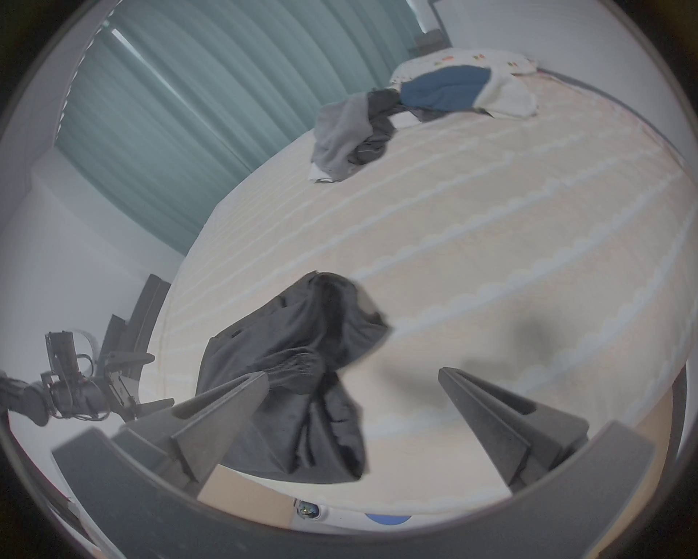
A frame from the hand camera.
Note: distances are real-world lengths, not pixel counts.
How far off is point column 191, row 342 from point column 489, row 203? 62.6 centimetres.
How far off is point column 330, row 141 from point column 300, row 439? 44.4 centimetres.
How far off is point column 237, row 227 from point column 429, row 279? 62.1 centimetres.
How far away does point column 191, row 342 sit from the point where this was shot? 36.7 centimetres.
distance from camera to point column 429, row 279? 17.2 centimetres.
What's the depth to point column 489, row 203? 17.2 centimetres.
